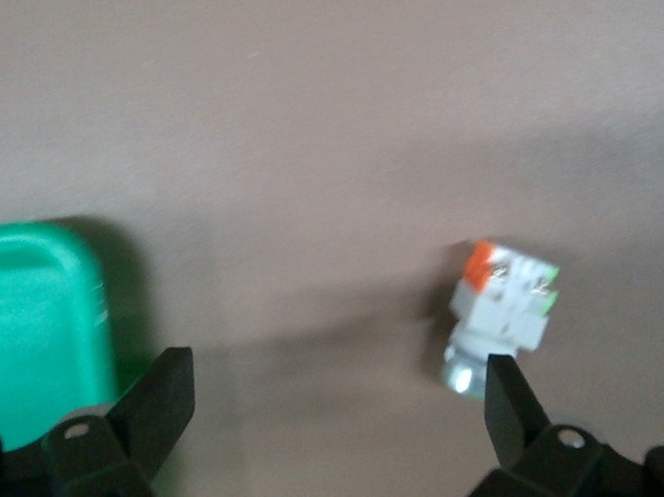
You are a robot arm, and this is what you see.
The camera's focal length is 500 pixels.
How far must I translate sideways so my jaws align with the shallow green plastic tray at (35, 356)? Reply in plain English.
144 mm left, more or less.

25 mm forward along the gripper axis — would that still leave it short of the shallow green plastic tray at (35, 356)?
yes

